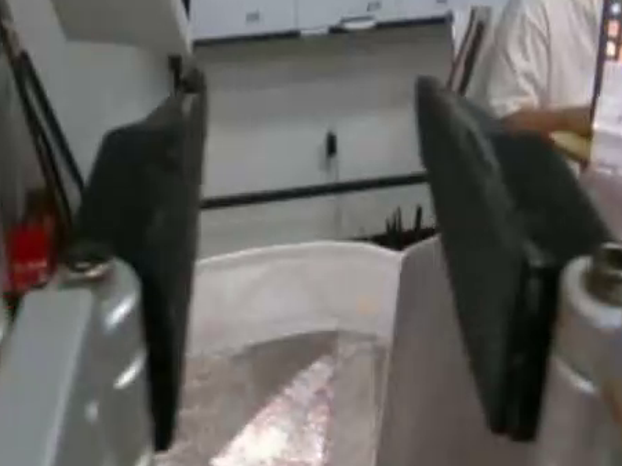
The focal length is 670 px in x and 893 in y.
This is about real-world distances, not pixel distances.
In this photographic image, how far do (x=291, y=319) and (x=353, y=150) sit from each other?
297.2 cm

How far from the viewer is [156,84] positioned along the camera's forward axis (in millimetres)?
2797

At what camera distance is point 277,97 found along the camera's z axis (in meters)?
3.037

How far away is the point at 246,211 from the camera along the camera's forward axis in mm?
3087

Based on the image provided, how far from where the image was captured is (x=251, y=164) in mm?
3086

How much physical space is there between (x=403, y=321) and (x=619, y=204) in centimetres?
9.6

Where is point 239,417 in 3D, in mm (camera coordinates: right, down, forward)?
(-32, 59, 300)

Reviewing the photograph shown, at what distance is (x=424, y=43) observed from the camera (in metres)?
3.201

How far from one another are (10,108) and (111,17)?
1.144 metres

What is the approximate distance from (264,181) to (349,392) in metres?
2.840

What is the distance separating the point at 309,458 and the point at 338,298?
0.066 metres

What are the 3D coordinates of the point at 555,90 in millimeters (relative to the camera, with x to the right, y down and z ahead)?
(675, -301, 1882)

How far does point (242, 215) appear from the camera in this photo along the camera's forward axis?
3.086 m

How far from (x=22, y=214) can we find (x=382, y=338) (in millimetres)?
2819

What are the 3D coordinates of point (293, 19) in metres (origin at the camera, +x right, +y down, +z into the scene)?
(-0.076, -0.683, 2.809)

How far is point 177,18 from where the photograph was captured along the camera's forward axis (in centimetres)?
151.5

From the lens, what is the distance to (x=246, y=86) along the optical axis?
2.973 meters

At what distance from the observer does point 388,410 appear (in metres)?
0.312
